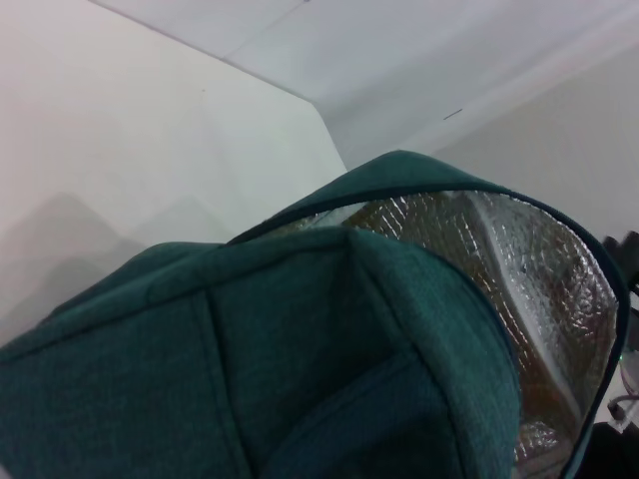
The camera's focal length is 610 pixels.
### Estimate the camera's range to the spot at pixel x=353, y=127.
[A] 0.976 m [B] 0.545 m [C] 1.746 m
[A]

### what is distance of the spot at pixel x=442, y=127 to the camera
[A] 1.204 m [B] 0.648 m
[A]

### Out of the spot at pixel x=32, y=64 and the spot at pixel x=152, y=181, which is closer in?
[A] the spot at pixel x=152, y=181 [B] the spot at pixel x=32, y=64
[B]

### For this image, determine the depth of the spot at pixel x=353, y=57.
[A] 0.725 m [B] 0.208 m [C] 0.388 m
[A]

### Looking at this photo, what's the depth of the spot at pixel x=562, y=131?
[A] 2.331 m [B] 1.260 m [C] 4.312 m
[B]

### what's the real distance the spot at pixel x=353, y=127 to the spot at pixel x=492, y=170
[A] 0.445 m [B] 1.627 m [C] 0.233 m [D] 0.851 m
[A]

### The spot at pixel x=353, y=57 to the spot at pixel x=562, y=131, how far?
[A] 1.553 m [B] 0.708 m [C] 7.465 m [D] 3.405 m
[B]

